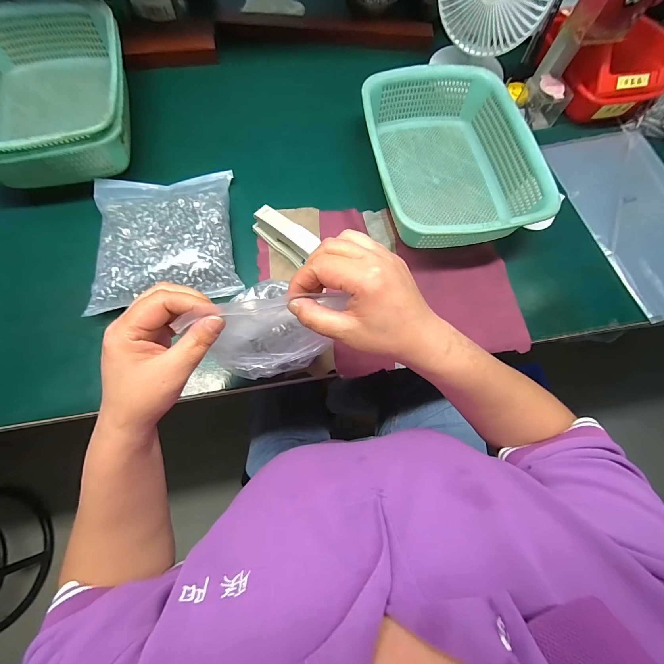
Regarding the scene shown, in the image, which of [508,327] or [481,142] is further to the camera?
[481,142]

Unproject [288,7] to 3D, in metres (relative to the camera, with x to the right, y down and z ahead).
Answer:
(-0.085, -0.630, 0.612)

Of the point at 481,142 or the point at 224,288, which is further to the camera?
the point at 481,142

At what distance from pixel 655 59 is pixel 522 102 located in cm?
19.3

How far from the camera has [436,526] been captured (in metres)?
0.216

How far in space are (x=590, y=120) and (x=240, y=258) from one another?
64.7cm

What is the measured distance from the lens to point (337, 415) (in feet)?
2.805

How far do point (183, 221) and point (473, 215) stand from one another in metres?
0.417

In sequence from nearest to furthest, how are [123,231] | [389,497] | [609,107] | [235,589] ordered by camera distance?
[235,589] → [389,497] → [123,231] → [609,107]

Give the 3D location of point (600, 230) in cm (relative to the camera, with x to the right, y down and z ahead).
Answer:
(41.5, -15.7, 48.8)

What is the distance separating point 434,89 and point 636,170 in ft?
1.175

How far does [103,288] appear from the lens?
14.94 inches

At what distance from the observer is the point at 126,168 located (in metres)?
0.465

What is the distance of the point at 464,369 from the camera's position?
0.246 m

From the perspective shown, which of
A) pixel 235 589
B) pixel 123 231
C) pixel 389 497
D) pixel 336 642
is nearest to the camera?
pixel 336 642

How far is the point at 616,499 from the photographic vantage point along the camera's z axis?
0.727 ft

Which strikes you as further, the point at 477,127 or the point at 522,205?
the point at 477,127

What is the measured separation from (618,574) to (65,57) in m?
0.872

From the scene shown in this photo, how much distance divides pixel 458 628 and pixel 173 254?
1.379ft

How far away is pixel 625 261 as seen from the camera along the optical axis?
470 mm

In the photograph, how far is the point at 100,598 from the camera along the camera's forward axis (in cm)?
23.8

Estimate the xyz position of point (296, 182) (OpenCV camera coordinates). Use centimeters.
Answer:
(-5.6, -23.7, 50.1)

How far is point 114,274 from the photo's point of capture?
0.381 meters
